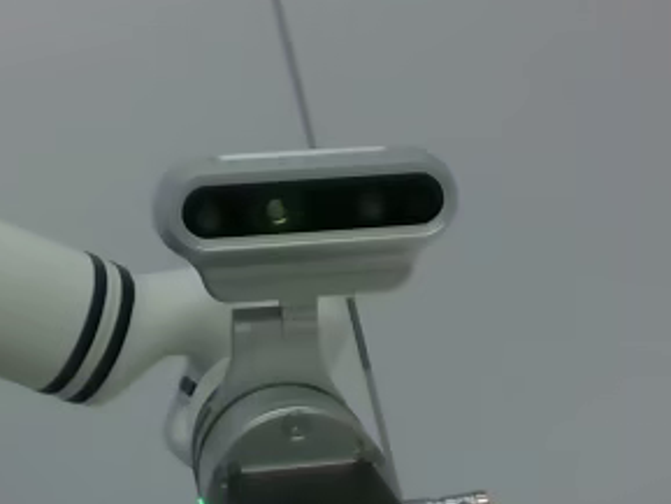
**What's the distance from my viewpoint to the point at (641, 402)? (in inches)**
34.3

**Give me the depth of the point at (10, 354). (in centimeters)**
51.6

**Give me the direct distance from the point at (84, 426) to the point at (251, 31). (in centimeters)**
25.9

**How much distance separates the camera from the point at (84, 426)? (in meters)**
0.850

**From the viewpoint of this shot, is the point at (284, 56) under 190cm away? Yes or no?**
yes

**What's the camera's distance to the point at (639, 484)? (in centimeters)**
87.3

